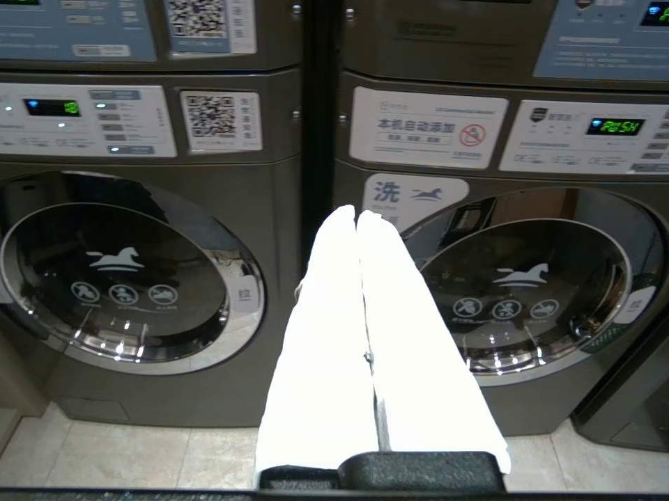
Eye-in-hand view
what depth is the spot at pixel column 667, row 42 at 0.530 meters.
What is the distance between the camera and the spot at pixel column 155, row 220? 0.730 meters.
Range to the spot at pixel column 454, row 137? 0.617 meters.
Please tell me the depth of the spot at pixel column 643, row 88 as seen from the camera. 0.567 meters.
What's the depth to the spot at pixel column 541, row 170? 0.649 meters.
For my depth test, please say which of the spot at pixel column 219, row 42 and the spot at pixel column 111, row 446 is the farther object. The spot at pixel column 111, row 446.
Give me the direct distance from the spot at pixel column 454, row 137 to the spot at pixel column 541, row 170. 0.140 meters.
